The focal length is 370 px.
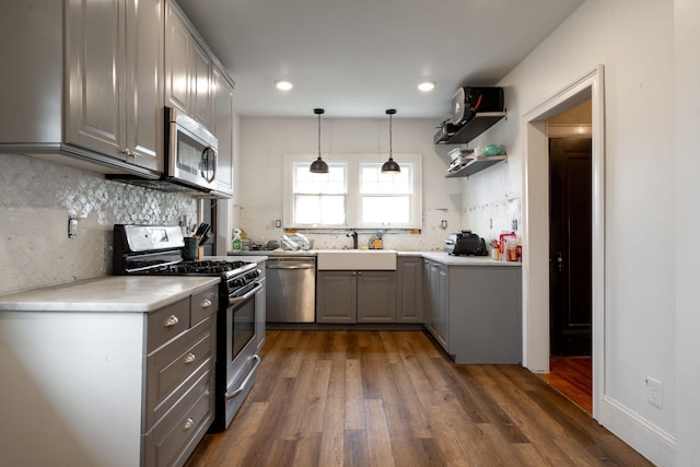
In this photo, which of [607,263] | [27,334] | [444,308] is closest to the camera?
[27,334]

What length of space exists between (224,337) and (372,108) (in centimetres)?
321

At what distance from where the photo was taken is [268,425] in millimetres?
2115

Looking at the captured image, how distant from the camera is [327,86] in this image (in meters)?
3.69

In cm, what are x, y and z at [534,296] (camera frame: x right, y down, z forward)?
(148, 51, 297)

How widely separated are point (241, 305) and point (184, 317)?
0.71 m

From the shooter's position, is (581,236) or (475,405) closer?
(475,405)

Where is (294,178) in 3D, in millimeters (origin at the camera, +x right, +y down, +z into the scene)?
(-717, -710, 4797)

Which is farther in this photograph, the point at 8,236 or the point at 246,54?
the point at 246,54

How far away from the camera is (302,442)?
1957 mm

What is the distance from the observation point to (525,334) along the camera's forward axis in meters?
3.04

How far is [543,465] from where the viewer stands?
1.77m

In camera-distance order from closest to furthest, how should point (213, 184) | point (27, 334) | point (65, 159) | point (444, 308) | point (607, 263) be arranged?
1. point (27, 334)
2. point (65, 159)
3. point (607, 263)
4. point (213, 184)
5. point (444, 308)

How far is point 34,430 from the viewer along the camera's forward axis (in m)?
1.30

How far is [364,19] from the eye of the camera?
8.27 feet

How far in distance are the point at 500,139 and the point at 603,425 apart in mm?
2473

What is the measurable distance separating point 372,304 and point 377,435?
7.03 ft

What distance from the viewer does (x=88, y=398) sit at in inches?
51.7

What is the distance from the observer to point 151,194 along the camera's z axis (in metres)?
2.68

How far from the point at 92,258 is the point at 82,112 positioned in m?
0.93

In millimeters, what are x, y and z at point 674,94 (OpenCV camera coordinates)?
(1489, -638, 1696)

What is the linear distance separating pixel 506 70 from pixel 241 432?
3529 mm

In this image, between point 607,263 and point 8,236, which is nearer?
point 8,236
